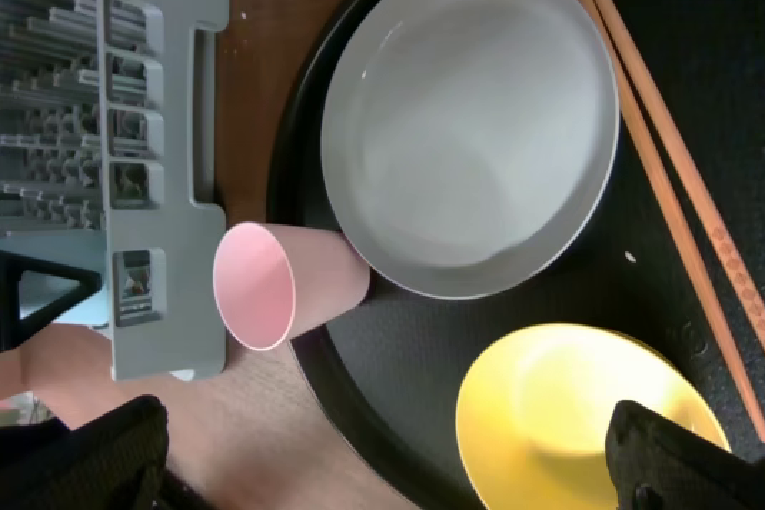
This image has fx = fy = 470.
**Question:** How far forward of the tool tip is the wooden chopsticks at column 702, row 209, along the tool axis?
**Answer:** It's 0.125 m.

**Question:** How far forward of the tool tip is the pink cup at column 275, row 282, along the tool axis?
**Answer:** It's 0.212 m.

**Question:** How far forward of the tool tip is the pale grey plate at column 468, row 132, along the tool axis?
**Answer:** It's 0.209 m.

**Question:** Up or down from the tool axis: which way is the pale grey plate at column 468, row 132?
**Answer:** Move the gripper up.

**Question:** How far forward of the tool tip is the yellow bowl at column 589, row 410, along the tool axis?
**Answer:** It's 0.118 m.

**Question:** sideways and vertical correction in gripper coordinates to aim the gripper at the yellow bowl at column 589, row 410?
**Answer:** Move 0.108 m to the right and 0.108 m down.

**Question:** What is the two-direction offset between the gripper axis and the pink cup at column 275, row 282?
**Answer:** The sideways and vertical offset from the gripper's axis to the pink cup at column 275, row 282 is 0.077 m to the left and 0.081 m down.

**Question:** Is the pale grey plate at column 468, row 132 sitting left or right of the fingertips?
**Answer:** The answer is right.

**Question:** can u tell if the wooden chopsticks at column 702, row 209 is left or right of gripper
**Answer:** Hmm, right.

